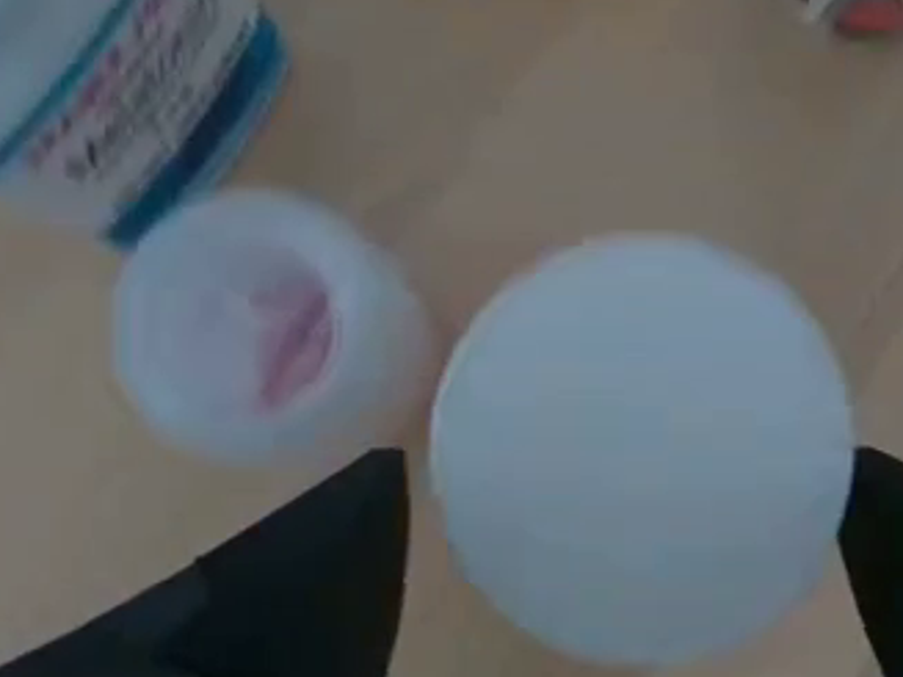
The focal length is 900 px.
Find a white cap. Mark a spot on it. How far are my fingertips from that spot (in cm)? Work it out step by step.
Where the fingertips would meet: pixel (626, 493), depth ≈ 11.0 cm
White cap: pixel (639, 446), depth ≈ 8.9 cm
Forward = object depth − fingertip depth = 8.9 − 11.0 = -2.1 cm
Right of the fingertips ≈ -0.1 cm
Down from the fingertips ≈ -0.8 cm
Straight-line distance = √(forward² + right² + down²) = √((-2.1)² + (-0.1)² + (-0.8)²) = 2.2 cm
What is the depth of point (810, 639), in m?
0.293
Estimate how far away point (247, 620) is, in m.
0.066
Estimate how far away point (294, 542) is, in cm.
7.9
